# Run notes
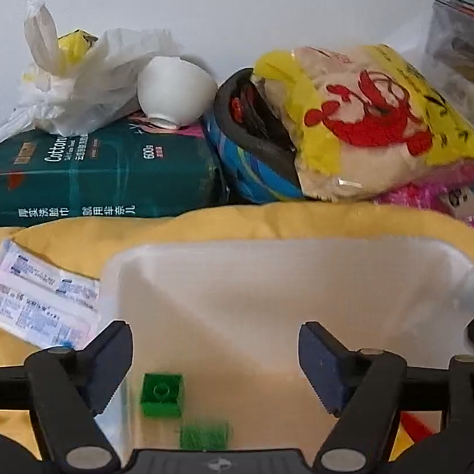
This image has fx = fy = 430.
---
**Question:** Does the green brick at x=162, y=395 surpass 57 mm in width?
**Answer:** No.

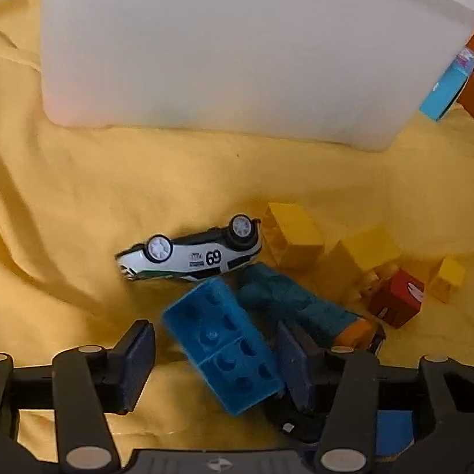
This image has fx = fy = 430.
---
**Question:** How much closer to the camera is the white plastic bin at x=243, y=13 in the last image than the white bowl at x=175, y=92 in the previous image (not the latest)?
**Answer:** 292 mm.

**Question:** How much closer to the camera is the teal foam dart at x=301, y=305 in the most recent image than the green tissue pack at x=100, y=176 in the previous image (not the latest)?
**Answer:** 272 mm.

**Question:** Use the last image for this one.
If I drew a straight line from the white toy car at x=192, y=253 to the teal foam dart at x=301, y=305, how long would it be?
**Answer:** Roughly 48 mm.

